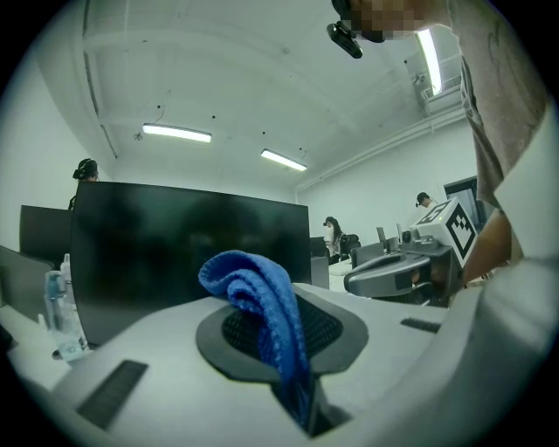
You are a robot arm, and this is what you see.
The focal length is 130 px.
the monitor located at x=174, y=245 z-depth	0.22m
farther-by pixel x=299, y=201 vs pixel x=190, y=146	2.10m
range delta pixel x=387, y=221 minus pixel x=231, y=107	0.57m
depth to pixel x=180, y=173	2.68m
